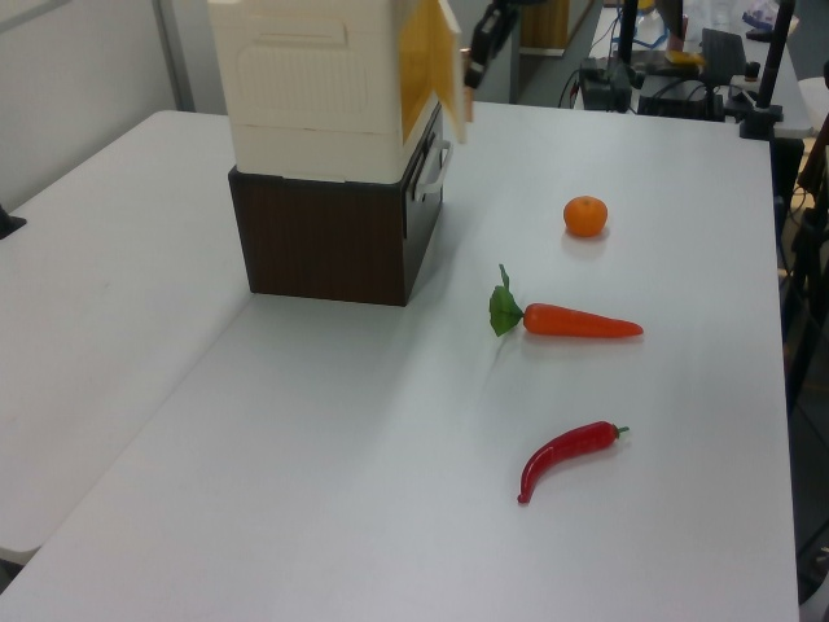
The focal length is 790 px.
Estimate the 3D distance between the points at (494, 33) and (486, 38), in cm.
1.2
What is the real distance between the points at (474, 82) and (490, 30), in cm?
9.5
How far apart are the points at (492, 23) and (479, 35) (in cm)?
2.1
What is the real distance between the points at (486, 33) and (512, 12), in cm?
6.9
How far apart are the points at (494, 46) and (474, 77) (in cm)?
5.0
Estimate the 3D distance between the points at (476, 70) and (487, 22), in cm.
8.1
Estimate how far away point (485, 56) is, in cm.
100.7
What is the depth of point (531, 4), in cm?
97.9
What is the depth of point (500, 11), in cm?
97.8
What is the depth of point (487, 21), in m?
0.98
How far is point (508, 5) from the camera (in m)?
0.97
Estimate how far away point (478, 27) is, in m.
0.97
